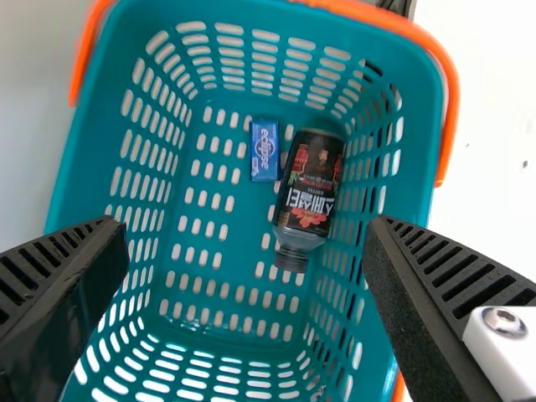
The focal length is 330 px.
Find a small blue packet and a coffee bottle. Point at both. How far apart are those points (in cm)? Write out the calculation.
Small blue packet: pixel (265, 151), depth ≈ 40.1 cm
Coffee bottle: pixel (311, 179), depth ≈ 36.1 cm
Offset in the image plane ≈ 6.3 cm
Depth offset = 40.1 − 36.1 = 4.0 cm
Total distance = √(offset in the image plane² + depth offset²) = √(6.3² + 4.0²) = 7.5 cm
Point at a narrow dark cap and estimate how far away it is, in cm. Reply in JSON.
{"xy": [292, 259], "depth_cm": 37.1}
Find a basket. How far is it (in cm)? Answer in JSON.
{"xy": [230, 12], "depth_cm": 27.3}
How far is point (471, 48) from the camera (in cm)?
30.2
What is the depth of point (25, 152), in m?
0.354
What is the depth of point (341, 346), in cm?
29.6
